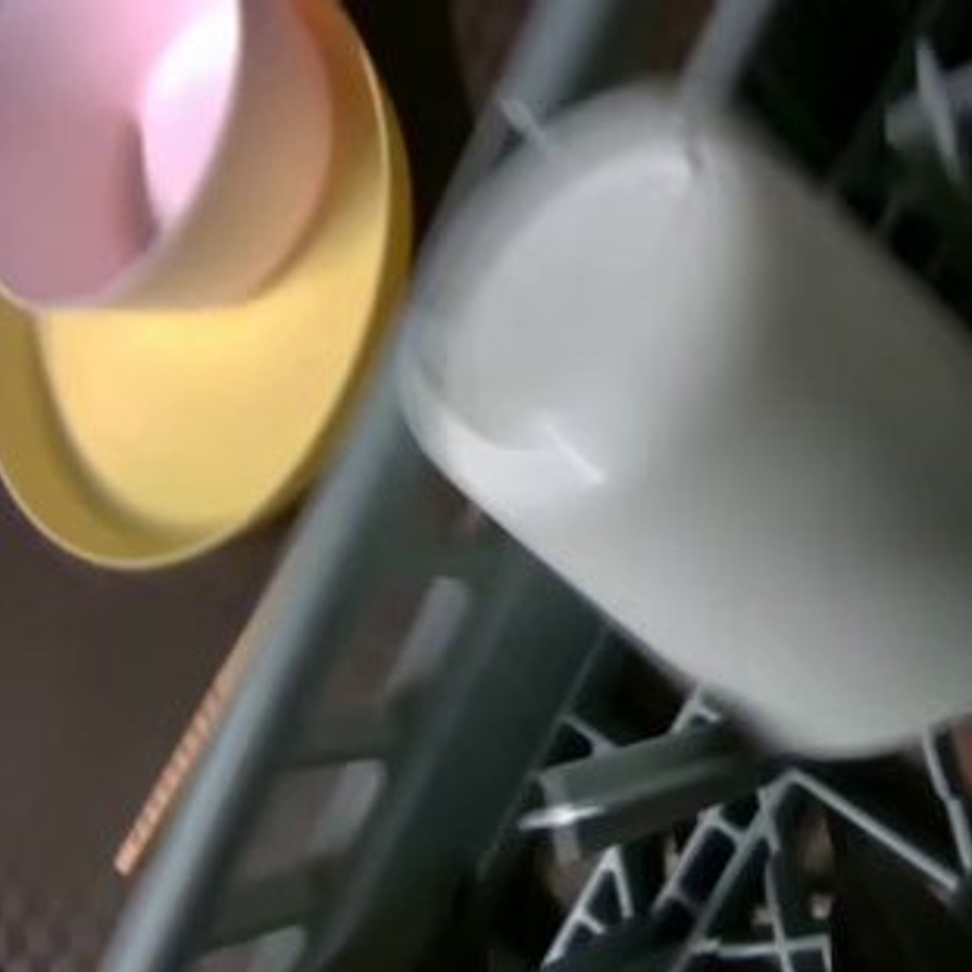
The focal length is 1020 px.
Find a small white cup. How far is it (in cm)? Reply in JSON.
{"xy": [714, 404], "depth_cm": 11.7}
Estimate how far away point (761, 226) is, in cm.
11.8
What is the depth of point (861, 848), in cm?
20.2
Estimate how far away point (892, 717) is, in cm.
13.9
